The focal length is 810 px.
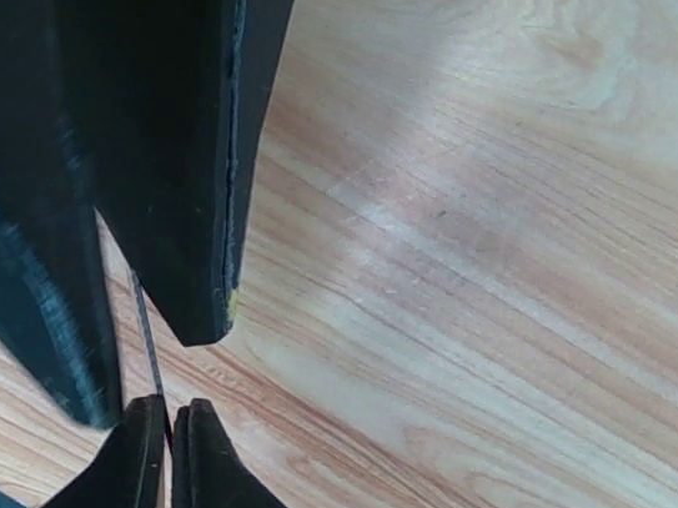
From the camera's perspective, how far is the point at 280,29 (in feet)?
0.358

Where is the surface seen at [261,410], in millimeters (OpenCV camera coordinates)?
(-20, 40, 206)

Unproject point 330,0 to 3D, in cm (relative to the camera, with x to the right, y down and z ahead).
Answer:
(-0.3, -5.7, 19.1)

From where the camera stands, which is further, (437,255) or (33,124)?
(437,255)

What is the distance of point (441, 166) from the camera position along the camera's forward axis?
19.9 centimetres

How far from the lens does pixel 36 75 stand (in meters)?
0.073

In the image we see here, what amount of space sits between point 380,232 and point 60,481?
0.351ft

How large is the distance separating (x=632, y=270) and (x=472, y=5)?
0.072 m

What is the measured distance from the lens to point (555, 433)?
213 mm

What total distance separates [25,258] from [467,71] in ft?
0.432

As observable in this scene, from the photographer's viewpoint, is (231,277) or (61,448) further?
(61,448)

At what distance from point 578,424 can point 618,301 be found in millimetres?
32

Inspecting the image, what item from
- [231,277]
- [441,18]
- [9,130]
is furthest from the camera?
[441,18]

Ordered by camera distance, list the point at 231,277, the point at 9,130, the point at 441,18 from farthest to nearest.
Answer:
1. the point at 441,18
2. the point at 231,277
3. the point at 9,130

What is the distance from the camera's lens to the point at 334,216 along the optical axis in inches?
7.84

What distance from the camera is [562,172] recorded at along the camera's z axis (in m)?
0.202

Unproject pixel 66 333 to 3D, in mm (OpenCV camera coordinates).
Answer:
(-36, 10, 101)

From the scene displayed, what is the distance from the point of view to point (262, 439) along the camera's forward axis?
0.207 metres

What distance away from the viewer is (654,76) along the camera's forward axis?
0.656 feet

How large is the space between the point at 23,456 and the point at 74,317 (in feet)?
0.409

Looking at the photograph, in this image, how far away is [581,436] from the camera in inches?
8.40

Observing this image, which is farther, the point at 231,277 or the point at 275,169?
the point at 275,169
